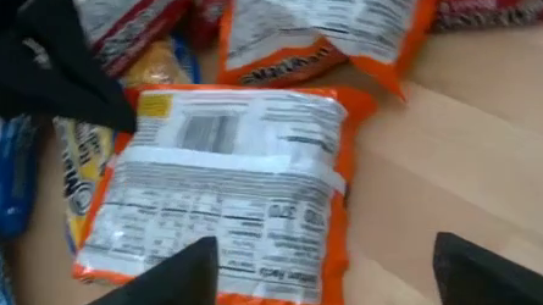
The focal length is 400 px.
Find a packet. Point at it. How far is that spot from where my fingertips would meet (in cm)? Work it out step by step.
Where the fingertips would meet: at (329, 255), depth ≈ 10.9 cm
Packet: at (312, 17), depth ≈ 20.3 cm
Ahead = object depth − fingertip depth = 20.3 − 10.9 = 9.4 cm
Right of the fingertips ≈ 0.1 cm
Down from the fingertips ≈ -10.6 cm
Straight-line distance = √(ahead² + right² + down²) = √(9.4² + 0.1² + (-10.6)²) = 14.2 cm
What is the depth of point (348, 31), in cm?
19.5
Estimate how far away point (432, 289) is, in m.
0.167
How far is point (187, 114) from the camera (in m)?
0.218
